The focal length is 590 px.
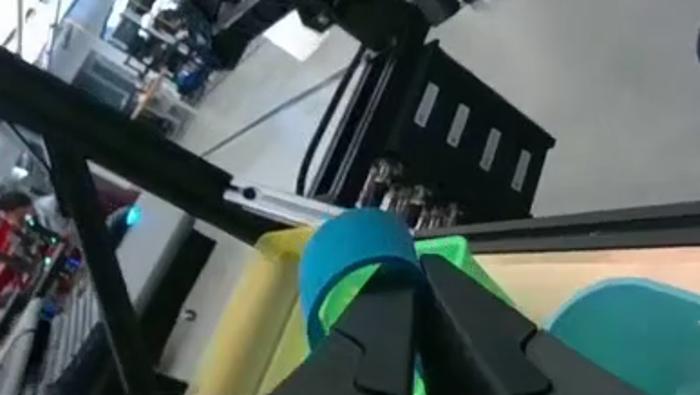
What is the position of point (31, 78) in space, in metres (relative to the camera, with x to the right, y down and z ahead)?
(-0.214, -0.080, 0.394)

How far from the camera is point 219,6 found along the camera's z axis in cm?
68.4

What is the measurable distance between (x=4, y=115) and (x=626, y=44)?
1631 mm

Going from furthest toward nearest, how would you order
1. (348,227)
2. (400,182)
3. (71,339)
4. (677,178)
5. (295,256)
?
(677,178) → (71,339) → (400,182) → (295,256) → (348,227)

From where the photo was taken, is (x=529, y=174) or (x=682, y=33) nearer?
(x=529, y=174)

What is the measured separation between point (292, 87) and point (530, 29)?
232.3 centimetres

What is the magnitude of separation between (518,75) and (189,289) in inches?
60.68

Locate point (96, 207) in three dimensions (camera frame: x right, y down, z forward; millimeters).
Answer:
(-178, 7, 415)

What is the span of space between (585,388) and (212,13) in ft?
2.301

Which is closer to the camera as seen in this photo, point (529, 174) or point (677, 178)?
point (529, 174)

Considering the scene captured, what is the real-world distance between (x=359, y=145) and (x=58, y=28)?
4.510 m

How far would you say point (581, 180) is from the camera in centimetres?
149.5

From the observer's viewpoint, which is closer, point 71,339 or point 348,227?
point 348,227

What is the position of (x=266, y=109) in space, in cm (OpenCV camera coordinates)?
(-62.6, -66.6, 443.0)

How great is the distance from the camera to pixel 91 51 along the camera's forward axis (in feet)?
14.543

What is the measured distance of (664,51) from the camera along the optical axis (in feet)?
4.829

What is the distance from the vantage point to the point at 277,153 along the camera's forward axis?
372.9cm

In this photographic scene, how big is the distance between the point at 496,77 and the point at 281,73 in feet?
9.199

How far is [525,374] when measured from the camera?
64 millimetres

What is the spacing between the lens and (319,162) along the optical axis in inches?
23.62

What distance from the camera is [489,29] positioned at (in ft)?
7.790

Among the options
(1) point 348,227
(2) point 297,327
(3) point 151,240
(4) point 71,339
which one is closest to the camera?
(1) point 348,227

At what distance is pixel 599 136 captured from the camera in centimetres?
151.9
